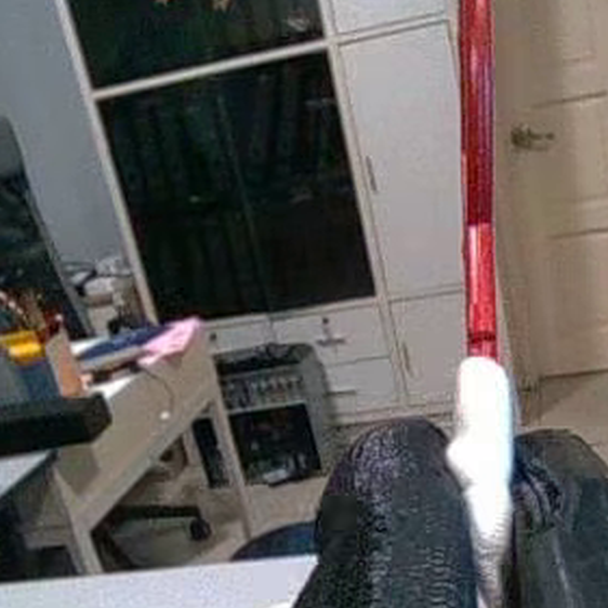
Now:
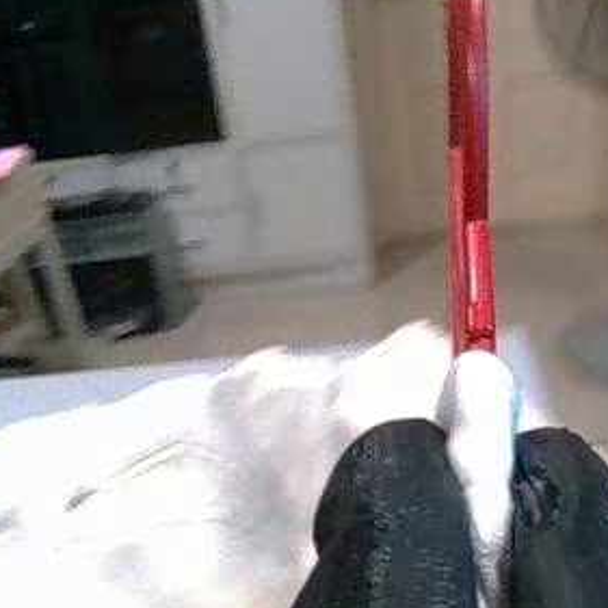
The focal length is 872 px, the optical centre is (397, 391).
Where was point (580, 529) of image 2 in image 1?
on the gripper
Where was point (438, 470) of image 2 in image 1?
on the gripper
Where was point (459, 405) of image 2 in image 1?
on the gripper
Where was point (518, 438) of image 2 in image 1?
on the gripper
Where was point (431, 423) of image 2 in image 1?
on the gripper
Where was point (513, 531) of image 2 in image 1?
on the gripper
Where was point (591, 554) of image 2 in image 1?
on the gripper
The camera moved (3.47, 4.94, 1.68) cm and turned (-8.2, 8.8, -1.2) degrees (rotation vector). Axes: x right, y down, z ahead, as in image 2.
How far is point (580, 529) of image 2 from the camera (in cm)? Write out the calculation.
In image 1: it moves with the camera, so can't triangulate
Depth by eye ≈ 7.2 cm
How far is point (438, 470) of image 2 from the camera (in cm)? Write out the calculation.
In image 1: it moves with the camera, so can't triangulate
Depth by eye ≈ 8.1 cm
